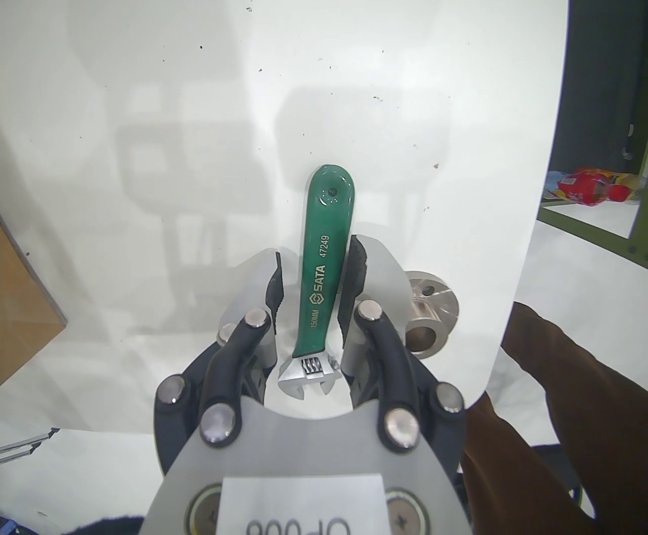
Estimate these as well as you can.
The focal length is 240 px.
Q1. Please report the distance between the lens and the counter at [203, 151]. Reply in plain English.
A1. From where the picture was taken, the counter at [203, 151] is about 10.7 cm away.

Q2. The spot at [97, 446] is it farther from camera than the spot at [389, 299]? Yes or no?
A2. Yes

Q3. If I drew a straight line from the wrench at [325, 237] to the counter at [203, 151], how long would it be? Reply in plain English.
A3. Straight-line distance, the wrench at [325, 237] to the counter at [203, 151]: 6.6 cm.

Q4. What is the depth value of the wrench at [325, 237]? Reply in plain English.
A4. The camera is separated from the wrench at [325, 237] by 11.5 cm.

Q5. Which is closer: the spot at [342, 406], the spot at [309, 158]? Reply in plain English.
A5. Looking at the spot at [342, 406] and the spot at [309, 158], the camera sits closer to the spot at [309, 158].

